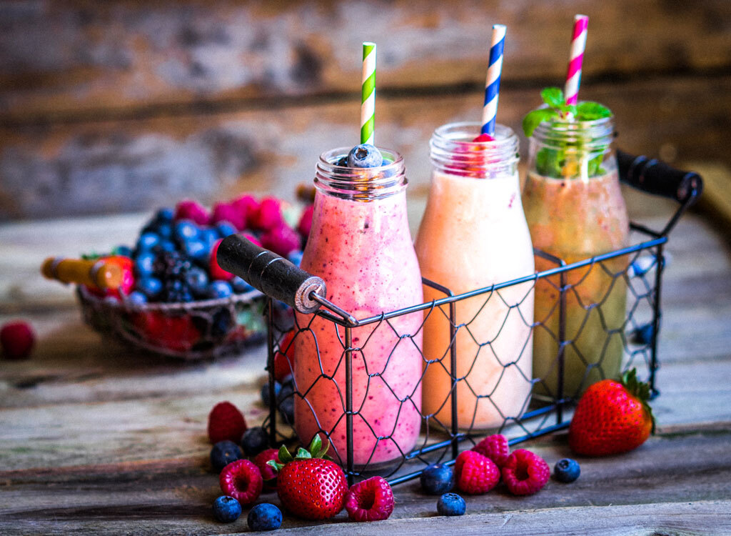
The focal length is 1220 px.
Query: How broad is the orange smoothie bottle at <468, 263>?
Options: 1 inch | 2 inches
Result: 2 inches
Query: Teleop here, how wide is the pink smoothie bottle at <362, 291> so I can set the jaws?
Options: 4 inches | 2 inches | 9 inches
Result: 2 inches
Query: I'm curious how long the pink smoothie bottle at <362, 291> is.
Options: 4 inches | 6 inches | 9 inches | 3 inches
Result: 6 inches
